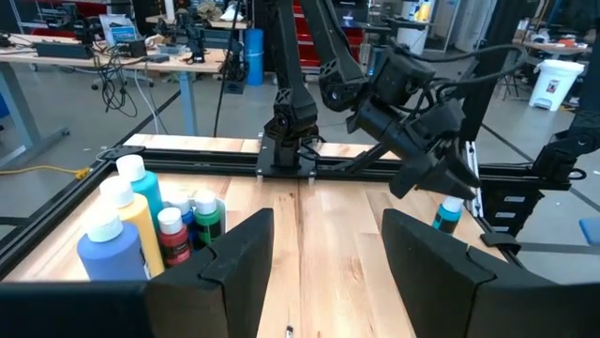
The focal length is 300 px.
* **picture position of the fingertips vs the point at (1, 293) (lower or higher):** higher
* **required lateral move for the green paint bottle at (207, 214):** left
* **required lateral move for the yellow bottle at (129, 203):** left
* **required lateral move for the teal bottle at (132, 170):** left
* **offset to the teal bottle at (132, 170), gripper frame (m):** 0.204 to the left, 0.060 down, 0.225 forward
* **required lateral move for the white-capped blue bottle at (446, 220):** right
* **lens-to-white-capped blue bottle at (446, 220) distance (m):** 0.464
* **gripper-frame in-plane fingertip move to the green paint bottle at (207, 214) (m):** 0.134 to the left, 0.131 down
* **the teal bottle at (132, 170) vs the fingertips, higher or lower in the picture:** higher
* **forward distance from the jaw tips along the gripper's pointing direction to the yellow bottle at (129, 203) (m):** 0.190
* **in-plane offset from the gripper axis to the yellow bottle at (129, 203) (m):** 0.193 to the left, 0.084 down
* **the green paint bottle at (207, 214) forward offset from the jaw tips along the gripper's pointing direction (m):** 0.254
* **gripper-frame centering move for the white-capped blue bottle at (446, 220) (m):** 0.210 to the right, 0.173 down
